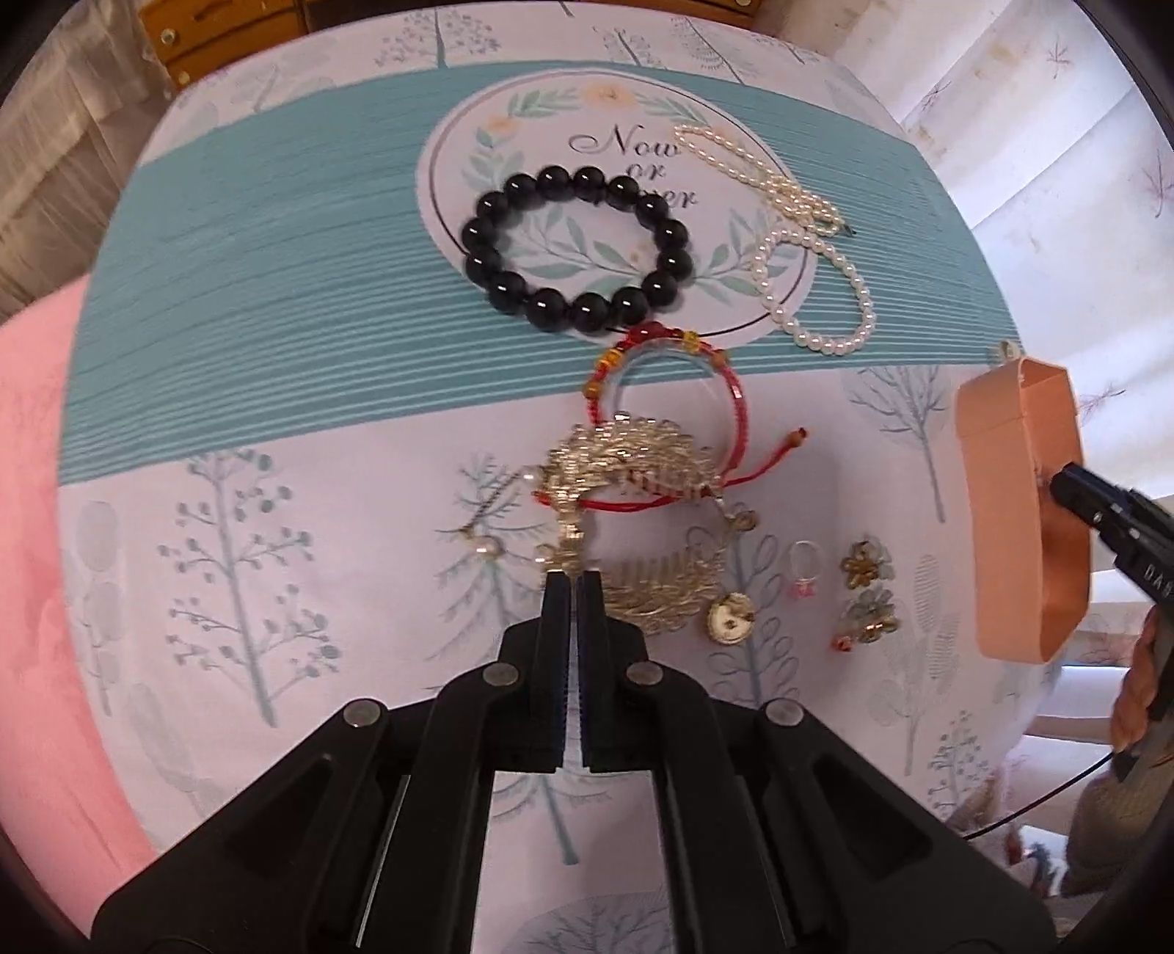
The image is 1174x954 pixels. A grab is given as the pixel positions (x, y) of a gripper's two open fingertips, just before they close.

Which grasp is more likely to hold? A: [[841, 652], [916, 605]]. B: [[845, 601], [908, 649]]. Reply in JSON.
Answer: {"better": "B", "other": "slips"}

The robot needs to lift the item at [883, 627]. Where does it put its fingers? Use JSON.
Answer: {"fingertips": [[880, 660], [880, 593]]}

